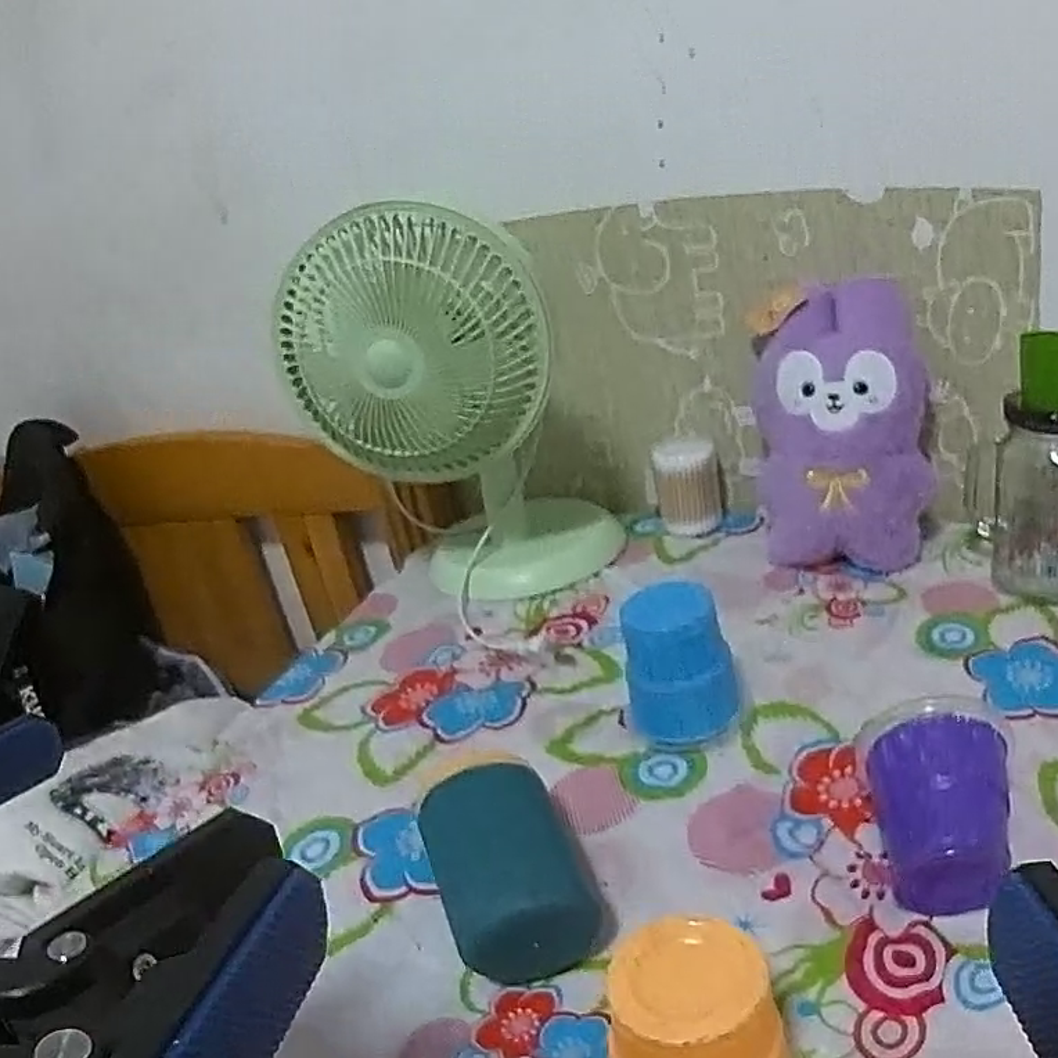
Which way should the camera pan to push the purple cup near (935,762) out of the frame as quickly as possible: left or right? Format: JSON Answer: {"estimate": "left"}
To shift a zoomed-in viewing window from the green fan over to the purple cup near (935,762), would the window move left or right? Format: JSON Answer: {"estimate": "right"}
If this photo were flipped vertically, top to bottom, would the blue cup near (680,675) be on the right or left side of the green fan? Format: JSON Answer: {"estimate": "right"}
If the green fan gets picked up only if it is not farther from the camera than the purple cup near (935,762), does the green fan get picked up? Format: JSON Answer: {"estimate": "no"}
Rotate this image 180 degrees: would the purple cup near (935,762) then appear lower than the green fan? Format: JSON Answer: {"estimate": "no"}
